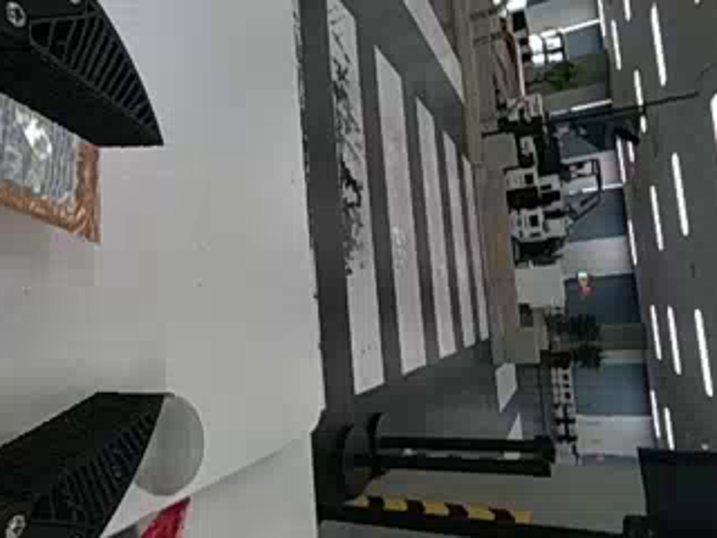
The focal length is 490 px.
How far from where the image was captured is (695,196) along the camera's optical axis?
677.7cm

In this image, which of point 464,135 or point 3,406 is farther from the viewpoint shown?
point 464,135

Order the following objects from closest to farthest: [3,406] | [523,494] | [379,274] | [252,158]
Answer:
1. [3,406]
2. [252,158]
3. [523,494]
4. [379,274]

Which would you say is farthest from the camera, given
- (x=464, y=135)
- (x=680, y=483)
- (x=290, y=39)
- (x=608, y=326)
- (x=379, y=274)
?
(x=608, y=326)

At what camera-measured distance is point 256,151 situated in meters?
0.558

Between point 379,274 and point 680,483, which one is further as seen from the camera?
point 379,274

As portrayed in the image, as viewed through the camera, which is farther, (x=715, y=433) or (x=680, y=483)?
(x=715, y=433)

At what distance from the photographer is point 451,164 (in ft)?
17.304

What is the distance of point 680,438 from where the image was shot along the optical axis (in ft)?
32.157

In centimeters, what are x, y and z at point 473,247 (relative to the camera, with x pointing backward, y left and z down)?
(-596.6, -138.3, -26.0)

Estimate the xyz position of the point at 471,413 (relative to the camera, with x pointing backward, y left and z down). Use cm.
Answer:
(-490.8, -111.7, 144.0)

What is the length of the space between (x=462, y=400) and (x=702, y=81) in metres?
4.745

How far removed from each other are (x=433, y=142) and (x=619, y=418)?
12122mm

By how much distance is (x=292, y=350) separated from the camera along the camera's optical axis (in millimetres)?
583

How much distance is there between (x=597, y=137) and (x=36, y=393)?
22.077ft

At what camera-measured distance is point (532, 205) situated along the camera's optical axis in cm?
888.9

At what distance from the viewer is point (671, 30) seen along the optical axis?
22.799 feet

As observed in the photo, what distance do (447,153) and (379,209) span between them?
229.5cm

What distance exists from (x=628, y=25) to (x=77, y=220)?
12003 millimetres

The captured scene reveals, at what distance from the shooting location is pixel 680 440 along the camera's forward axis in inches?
386.53

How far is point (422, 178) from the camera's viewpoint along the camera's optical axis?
4.116 m

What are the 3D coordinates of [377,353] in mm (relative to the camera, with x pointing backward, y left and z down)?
(-2813, -104, 483)

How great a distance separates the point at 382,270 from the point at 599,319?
41.848ft
